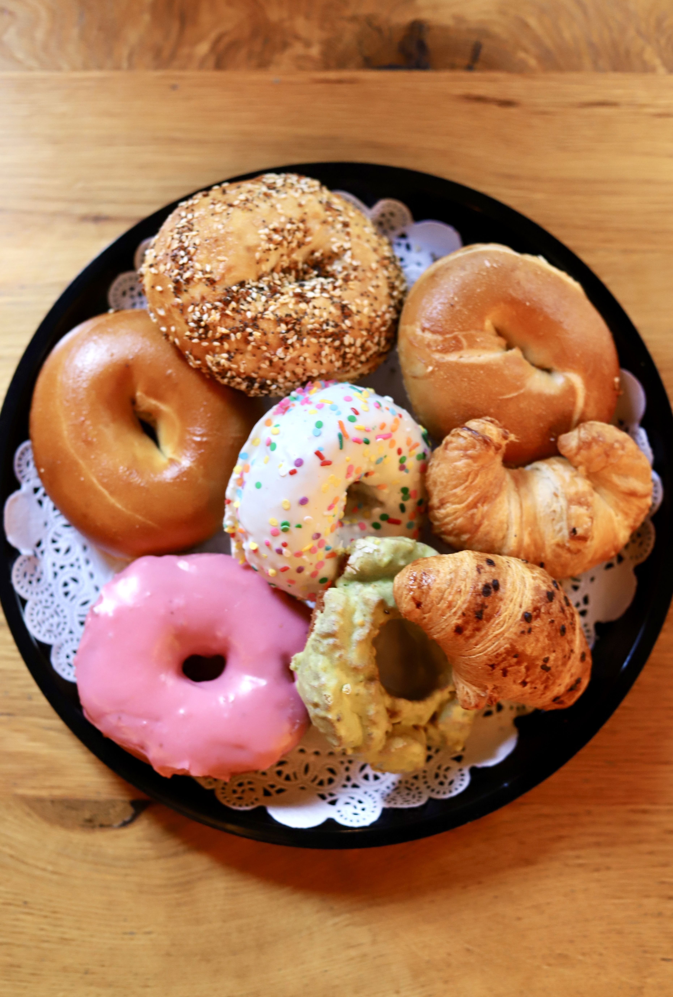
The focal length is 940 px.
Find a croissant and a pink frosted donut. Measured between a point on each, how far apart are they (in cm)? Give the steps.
Croissant: pixel (540, 497), depth ~ 41.9 cm
Pink frosted donut: pixel (169, 642), depth ~ 42.5 cm
Offset in the image plane ~ 17.9 cm
Depth offset = 42.5 - 41.9 = 0.6 cm
Straight-line distance = sqrt(offset in the image plane**2 + depth offset**2) = sqrt(17.9**2 + 0.6**2) = 17.9 cm
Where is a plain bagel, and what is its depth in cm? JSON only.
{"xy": [118, 443], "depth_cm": 43.6}
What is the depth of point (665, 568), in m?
0.445
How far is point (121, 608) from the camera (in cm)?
42.1
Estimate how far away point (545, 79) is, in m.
0.503
